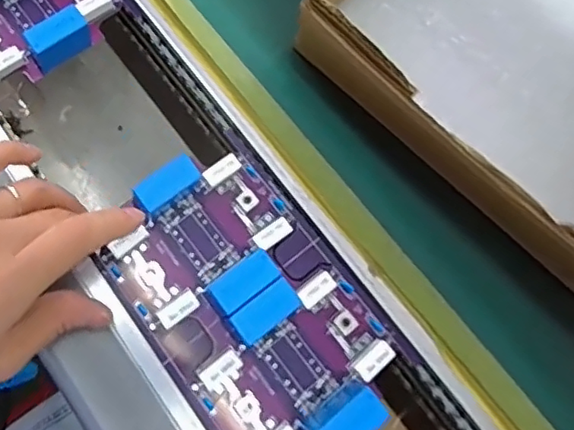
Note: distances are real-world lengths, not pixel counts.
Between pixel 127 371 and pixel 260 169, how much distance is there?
13.4cm

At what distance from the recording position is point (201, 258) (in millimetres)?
322

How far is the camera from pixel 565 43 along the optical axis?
354 millimetres

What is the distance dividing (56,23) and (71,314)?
163 mm

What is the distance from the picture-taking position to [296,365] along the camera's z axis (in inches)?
12.81

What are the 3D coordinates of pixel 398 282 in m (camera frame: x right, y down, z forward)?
(0.055, 0.034, 0.338)

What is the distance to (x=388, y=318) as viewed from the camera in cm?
34.2

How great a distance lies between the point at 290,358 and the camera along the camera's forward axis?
32.5cm

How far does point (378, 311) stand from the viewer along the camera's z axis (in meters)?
0.34

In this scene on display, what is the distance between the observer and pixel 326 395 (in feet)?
1.07

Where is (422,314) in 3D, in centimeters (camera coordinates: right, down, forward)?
(6.6, 4.9, 33.9)

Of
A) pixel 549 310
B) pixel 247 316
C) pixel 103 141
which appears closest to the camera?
pixel 247 316

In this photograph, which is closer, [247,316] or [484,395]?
[247,316]

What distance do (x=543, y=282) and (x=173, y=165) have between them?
19.7 centimetres

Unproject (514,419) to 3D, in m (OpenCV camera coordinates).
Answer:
(0.107, 0.099, 0.340)

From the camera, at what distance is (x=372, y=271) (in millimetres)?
339

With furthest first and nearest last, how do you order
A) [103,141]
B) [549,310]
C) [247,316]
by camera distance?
[103,141] > [549,310] > [247,316]

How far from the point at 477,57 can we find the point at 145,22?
0.20m

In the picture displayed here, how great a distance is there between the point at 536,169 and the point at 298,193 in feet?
0.42

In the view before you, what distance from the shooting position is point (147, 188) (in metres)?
0.29

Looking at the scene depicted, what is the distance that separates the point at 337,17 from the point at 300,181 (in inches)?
3.76
